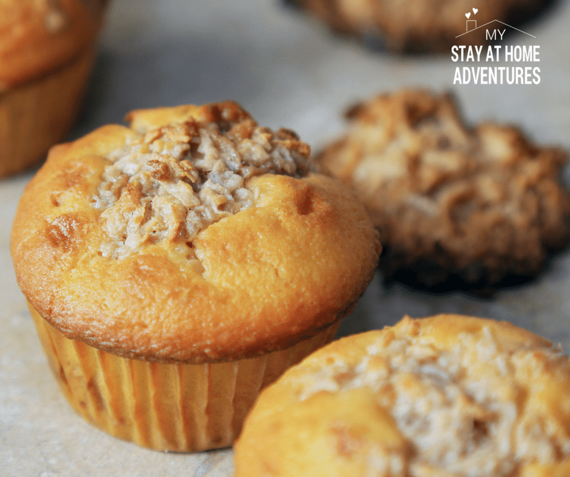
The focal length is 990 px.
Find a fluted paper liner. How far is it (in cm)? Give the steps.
Position in the image: (165, 390)
Opposite edges: (60, 385), (327, 342)
Apparent size = sqrt((327 - 60)^2 + (385 - 342)^2) = 270 px
True size ≈ 5.4 cm
Depth = focal length * true size / apparent size = 990 * 5.4 / 270 = 19.8 cm
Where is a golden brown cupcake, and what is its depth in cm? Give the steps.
Position in the image: (184, 268)
Opposite edges: (48, 353), (336, 180)
Apparent size = sqrt((336 - 48)^2 + (353 - 180)^2) = 336 px
True size ≈ 6.5 cm
Depth = focal length * true size / apparent size = 990 * 6.5 / 336 = 19.2 cm
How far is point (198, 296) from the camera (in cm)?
18.2
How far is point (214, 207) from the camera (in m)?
0.192
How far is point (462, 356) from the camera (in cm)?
16.9
